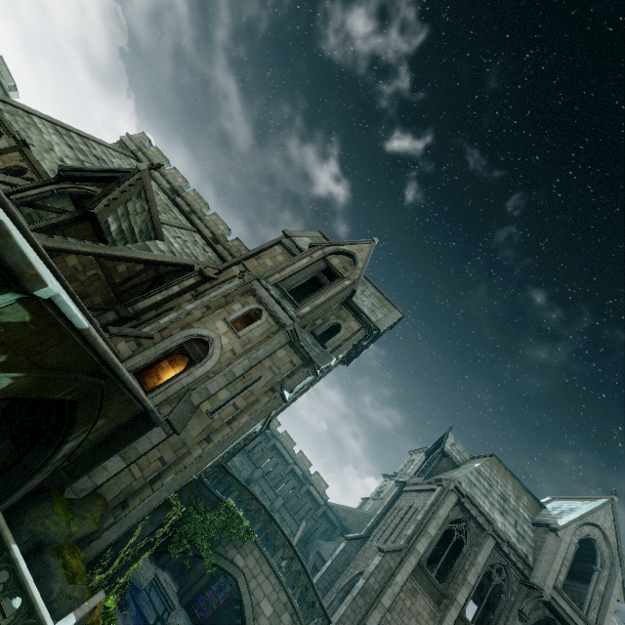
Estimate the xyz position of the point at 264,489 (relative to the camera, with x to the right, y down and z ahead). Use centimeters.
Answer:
(-500, 1833, 3231)

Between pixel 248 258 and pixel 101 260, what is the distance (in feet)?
28.4

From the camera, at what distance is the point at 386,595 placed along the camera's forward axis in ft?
57.3

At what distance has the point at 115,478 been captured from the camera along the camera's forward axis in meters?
12.6

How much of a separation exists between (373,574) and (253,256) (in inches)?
819

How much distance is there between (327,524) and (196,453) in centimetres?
2879

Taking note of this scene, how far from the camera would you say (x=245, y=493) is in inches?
644

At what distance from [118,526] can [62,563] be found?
2.01m

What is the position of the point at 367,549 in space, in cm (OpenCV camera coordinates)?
(415, 1780, 2348)

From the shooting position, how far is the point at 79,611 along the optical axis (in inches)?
334

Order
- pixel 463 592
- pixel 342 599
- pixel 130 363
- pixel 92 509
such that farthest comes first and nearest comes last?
pixel 342 599
pixel 463 592
pixel 130 363
pixel 92 509

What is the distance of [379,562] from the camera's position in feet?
60.8

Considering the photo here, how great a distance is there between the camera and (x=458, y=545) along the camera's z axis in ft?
81.7

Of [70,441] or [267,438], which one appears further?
[267,438]

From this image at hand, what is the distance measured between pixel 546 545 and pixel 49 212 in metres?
35.1

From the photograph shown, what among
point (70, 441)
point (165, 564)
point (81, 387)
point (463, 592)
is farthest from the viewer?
point (165, 564)

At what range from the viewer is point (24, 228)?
7.26m

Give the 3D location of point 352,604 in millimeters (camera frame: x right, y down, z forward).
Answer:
(2183, 16145, 17250)

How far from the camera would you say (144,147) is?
26828mm

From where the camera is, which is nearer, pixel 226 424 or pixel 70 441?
pixel 70 441

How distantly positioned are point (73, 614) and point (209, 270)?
15.6 meters

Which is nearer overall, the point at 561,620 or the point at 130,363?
the point at 130,363

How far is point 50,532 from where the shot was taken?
32.0 ft
